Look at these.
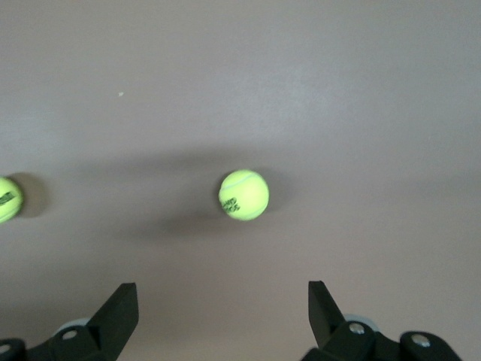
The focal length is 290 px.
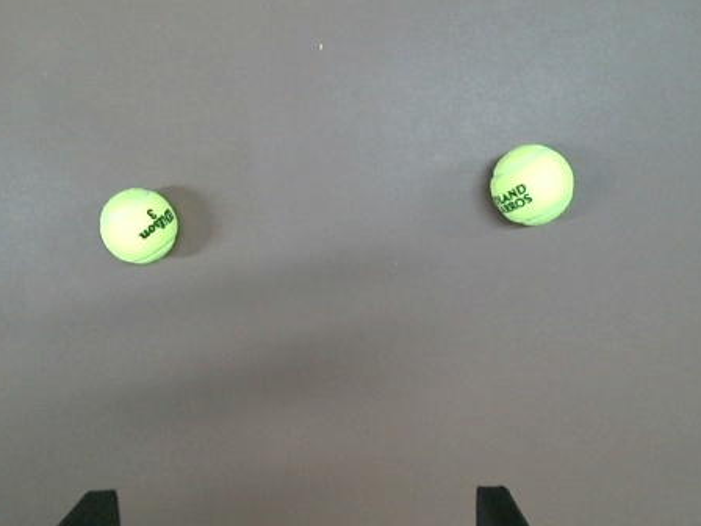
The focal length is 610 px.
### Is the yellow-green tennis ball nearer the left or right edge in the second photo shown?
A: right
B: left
A

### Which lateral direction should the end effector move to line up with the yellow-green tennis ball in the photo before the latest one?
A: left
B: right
A

